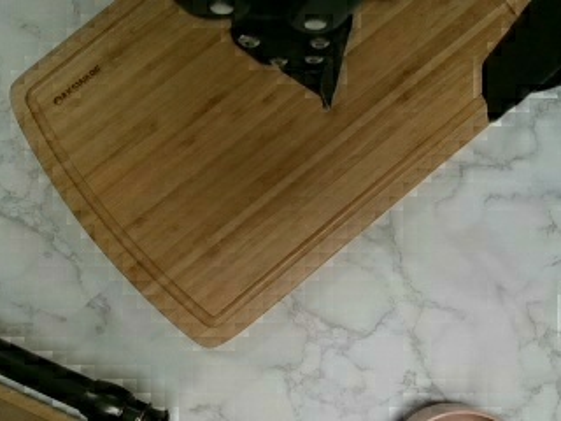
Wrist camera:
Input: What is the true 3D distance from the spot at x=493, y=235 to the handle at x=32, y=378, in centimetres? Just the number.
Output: 37.8
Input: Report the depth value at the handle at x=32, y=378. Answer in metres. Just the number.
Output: 0.381
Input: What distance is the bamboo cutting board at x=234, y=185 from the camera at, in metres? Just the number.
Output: 0.466
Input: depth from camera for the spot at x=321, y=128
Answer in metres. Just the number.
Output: 0.471
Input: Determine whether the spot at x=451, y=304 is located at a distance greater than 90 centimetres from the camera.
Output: no
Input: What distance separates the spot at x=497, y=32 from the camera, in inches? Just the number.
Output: 18.9
